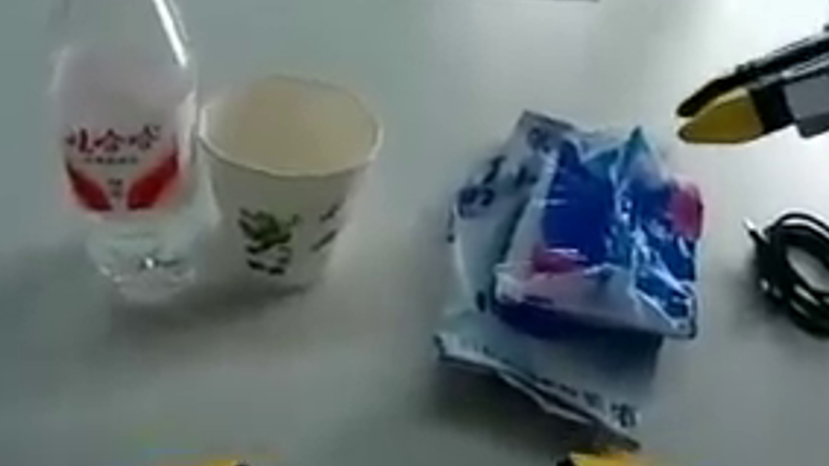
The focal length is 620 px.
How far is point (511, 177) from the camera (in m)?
0.359
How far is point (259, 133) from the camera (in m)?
0.266
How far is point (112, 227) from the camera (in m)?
0.222
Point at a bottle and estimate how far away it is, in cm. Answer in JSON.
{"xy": [124, 57], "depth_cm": 18.1}
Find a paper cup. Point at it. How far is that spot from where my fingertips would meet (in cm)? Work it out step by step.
Where the fingertips would meet: at (392, 436), depth ≈ 12.4 cm
Paper cup: at (291, 145), depth ≈ 27.5 cm
Ahead = object depth − fingertip depth = 27.5 − 12.4 = 15.1 cm
Right of the fingertips ≈ -4.8 cm
Down from the fingertips ≈ -7.4 cm
Distance = √(ahead² + right² + down²) = √(15.1² + (-4.8)² + (-7.4)²) = 17.5 cm
